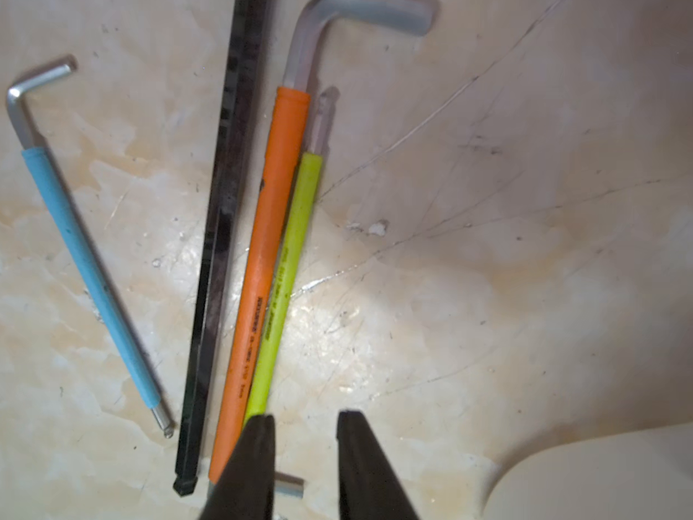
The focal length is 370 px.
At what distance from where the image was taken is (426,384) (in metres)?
0.166

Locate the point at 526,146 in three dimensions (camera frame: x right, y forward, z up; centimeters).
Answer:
(6.2, 13.8, 3.8)

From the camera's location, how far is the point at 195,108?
0.127m

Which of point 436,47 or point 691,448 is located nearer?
point 436,47

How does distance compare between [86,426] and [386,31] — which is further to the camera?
[86,426]

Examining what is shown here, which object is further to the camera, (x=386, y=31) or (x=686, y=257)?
(x=686, y=257)

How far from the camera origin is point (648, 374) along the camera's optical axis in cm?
16.8

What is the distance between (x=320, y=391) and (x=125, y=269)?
0.096m

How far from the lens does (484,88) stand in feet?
0.431

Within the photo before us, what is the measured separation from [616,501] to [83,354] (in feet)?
0.688

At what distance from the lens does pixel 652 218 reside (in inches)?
5.86

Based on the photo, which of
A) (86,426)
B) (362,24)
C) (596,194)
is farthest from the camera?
(86,426)

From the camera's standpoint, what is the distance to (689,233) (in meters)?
0.151

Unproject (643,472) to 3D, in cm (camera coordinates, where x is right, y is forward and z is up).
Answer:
(10.1, 15.0, -6.8)

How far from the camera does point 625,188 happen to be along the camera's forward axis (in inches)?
5.70

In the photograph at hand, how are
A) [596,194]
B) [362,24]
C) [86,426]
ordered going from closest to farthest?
1. [362,24]
2. [596,194]
3. [86,426]

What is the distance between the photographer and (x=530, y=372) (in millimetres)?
166

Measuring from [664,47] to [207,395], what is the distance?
0.665 feet

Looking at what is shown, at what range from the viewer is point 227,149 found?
0.412ft

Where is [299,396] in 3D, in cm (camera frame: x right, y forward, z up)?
(-2.2, 16.6, -5.5)

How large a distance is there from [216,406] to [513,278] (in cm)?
13.4

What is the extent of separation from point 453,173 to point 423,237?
0.024m

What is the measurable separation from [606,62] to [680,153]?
4.0 cm
